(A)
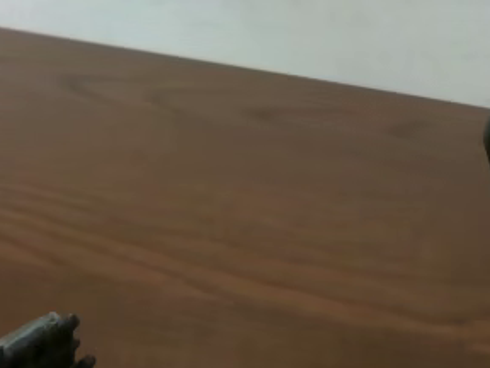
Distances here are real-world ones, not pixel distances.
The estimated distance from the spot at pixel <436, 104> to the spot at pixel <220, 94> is 23.0 centimetres.
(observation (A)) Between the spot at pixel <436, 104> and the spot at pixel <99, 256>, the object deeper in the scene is the spot at pixel <436, 104>.
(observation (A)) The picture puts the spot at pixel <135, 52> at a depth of 65.6 centimetres.
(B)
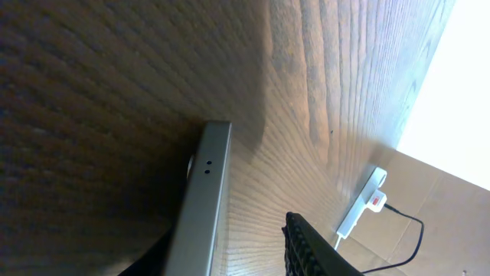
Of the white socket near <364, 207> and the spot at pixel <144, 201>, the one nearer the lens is the spot at pixel <144, 201>.
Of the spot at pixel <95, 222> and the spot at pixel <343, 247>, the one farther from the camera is the spot at pixel <343, 247>.
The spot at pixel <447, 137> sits 75.5 centimetres from the camera.
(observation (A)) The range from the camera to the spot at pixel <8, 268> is 35.9 centimetres.
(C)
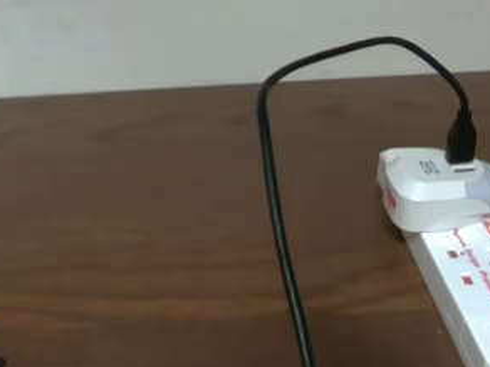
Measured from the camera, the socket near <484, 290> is 30.3 centimetres away.
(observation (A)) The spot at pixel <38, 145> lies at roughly 47.8 centimetres from the camera.
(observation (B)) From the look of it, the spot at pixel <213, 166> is 6.7 centimetres from the camera.
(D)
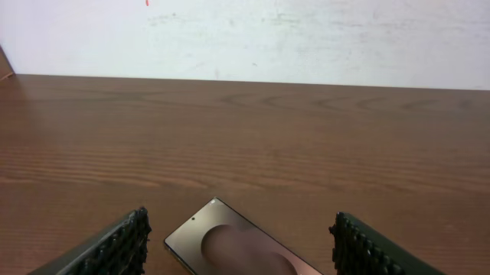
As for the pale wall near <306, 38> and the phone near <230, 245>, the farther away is the pale wall.
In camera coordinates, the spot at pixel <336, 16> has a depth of 52.6 centimetres.
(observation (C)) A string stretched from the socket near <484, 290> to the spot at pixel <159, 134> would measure 32.7 centimetres.
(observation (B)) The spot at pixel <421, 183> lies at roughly 97.7 centimetres from the camera.
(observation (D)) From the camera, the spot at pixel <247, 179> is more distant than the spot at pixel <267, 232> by 6.5 centimetres.
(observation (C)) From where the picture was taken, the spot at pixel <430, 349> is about 30.2 centimetres away.
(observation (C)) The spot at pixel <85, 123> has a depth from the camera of 55.5 centimetres.
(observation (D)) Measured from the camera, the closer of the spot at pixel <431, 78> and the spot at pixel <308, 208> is the spot at pixel <308, 208>.
